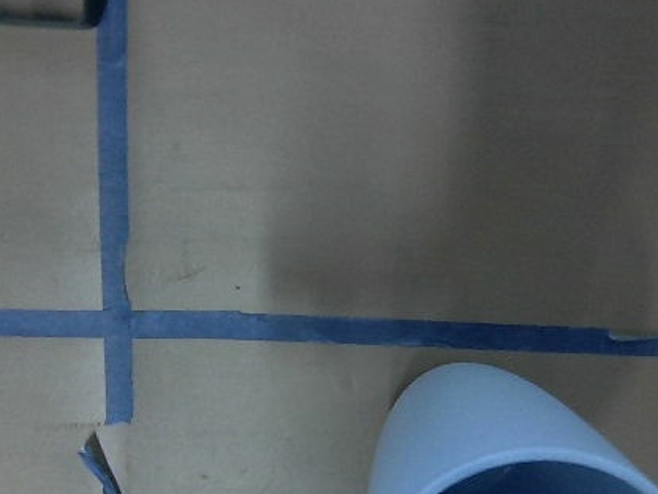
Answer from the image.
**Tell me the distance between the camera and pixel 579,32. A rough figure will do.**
The camera sees pixel 579,32 at a depth of 10 inches.

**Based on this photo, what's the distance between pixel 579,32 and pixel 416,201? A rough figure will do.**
Pixel 416,201 lies at a distance from pixel 579,32 of about 3 inches.

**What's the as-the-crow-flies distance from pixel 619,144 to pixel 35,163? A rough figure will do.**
Pixel 35,163 lies at a distance from pixel 619,144 of about 8 inches.

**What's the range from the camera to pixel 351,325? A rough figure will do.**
Along the camera's viewing axis, pixel 351,325 is 10 inches out.

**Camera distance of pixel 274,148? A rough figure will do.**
The estimated depth of pixel 274,148 from the camera is 10 inches.

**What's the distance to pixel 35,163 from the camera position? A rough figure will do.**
The camera depth at pixel 35,163 is 10 inches.

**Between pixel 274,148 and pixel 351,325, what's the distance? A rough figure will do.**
The estimated distance from pixel 351,325 to pixel 274,148 is 3 inches.

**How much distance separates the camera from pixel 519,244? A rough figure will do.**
The z-distance from the camera to pixel 519,244 is 10 inches.

